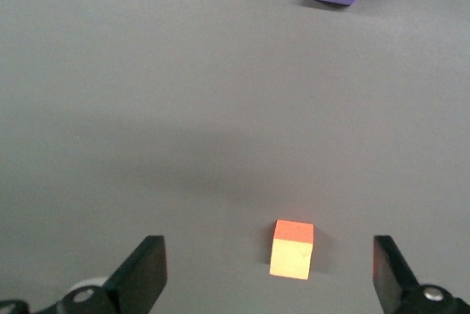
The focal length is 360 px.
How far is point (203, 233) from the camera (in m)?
0.604
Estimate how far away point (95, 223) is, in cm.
61.5
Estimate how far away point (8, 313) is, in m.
0.099
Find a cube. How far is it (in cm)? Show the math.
Position in the image: (294, 236)
Opposite edges: (288, 276), (296, 223)
Size in pixels = sqrt((296 - 288)**2 + (276 - 223)**2) = 54 px
True size ~ 8.2 cm
Distance = focal length * true size / size in pixels = 360 * 8.2 / 54 = 54.7 cm
